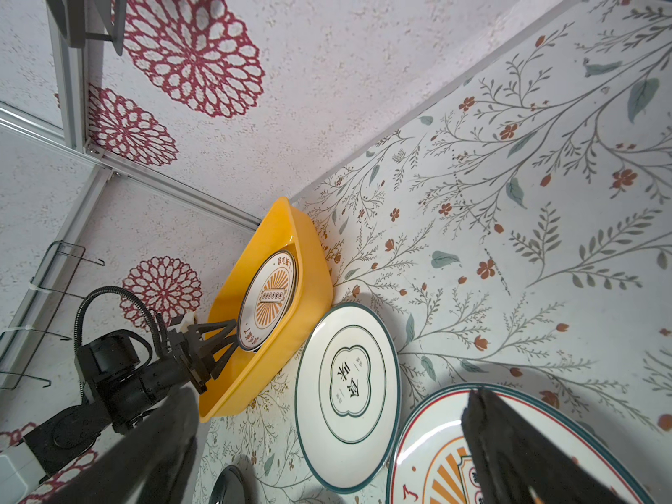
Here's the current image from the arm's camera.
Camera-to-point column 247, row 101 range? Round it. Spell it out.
Forty-eight centimetres.
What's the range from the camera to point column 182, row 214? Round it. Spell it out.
Seventy-four centimetres.
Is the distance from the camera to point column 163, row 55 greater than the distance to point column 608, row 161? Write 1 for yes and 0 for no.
1
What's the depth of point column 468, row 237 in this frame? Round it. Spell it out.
Twenty-eight centimetres.
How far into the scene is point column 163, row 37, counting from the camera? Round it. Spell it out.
Thirty-nine centimetres.
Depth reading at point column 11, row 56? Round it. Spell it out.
Forty-five centimetres.
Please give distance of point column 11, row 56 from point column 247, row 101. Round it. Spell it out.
Thirty-eight centimetres.
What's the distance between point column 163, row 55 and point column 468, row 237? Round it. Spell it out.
Forty-nine centimetres.
